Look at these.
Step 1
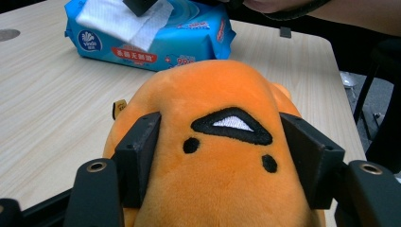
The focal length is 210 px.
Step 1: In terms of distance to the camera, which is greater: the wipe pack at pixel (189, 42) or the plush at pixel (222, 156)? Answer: wipe pack
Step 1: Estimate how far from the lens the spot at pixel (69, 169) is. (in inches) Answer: 7
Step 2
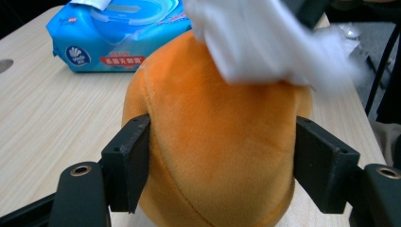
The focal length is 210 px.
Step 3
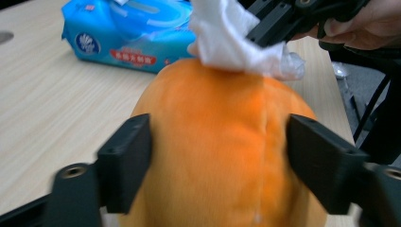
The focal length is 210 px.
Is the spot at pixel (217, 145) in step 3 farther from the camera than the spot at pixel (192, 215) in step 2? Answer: yes
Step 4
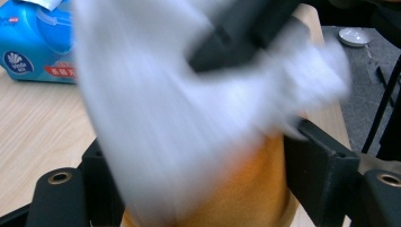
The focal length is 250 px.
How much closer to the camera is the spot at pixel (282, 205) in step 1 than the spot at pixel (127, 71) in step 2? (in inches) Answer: 8
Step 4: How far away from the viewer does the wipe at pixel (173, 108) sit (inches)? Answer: 3
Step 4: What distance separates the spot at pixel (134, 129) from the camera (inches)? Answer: 3
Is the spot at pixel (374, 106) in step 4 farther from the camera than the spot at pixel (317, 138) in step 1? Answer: yes
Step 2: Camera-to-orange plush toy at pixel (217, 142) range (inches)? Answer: 3
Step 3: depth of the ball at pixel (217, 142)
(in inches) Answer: 4
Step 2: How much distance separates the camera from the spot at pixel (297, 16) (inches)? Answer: 3
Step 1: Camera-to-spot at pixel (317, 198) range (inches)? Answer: 3
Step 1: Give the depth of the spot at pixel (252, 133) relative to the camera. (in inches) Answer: 3
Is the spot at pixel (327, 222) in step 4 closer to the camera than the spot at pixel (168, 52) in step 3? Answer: yes
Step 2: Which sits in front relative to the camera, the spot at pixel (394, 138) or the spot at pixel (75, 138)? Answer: spot at pixel (75, 138)
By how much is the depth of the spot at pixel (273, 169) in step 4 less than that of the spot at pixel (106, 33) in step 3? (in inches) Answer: 6
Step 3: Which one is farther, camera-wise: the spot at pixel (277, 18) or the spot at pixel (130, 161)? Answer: spot at pixel (277, 18)
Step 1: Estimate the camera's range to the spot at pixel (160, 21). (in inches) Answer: 10
